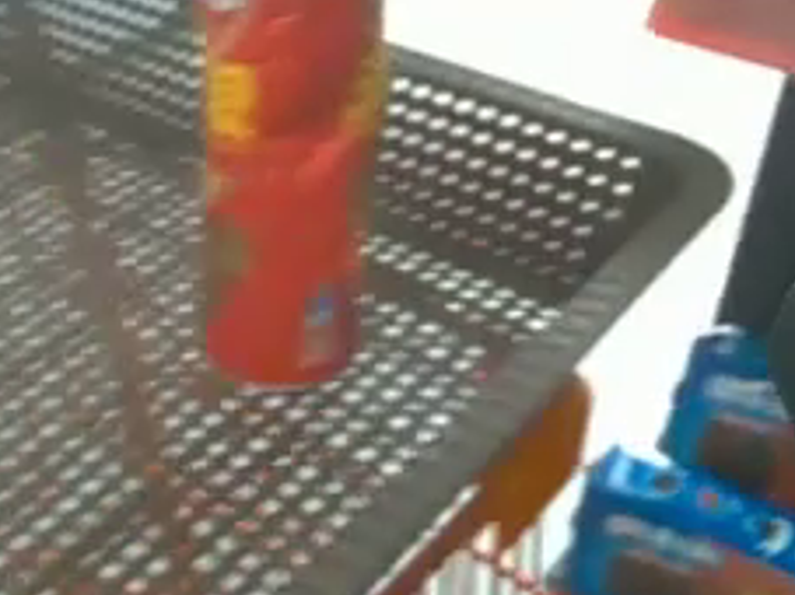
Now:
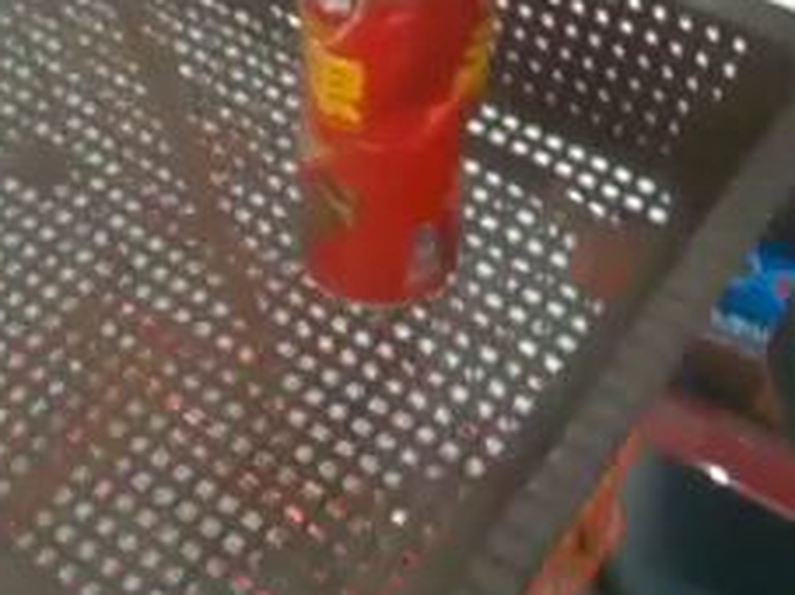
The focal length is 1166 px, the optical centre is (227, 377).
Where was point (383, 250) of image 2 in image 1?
[276, 311]
